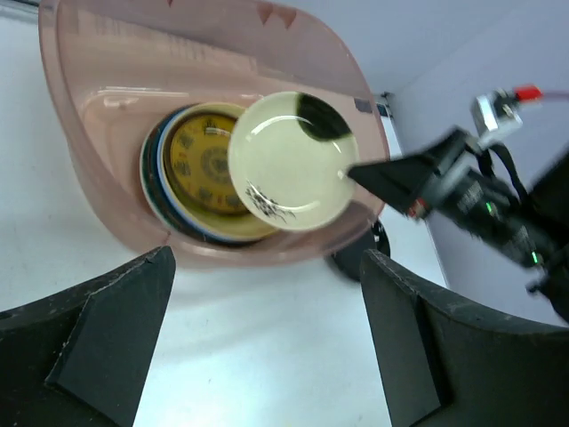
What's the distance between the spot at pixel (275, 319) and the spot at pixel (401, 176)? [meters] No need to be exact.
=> 0.26 m
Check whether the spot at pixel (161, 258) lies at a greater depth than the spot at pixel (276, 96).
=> no
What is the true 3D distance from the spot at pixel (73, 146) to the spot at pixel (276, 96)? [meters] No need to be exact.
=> 0.20 m
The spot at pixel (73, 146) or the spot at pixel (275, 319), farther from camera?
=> the spot at pixel (275, 319)
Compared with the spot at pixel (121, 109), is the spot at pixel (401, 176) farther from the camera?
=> no
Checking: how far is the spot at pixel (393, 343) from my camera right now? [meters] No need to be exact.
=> 0.11 m
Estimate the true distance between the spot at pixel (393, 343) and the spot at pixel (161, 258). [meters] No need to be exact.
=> 0.09 m
